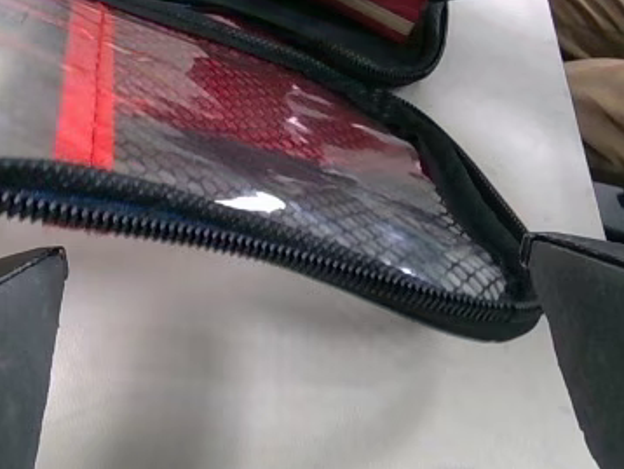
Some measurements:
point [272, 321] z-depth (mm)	172
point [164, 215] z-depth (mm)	97
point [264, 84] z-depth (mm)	187
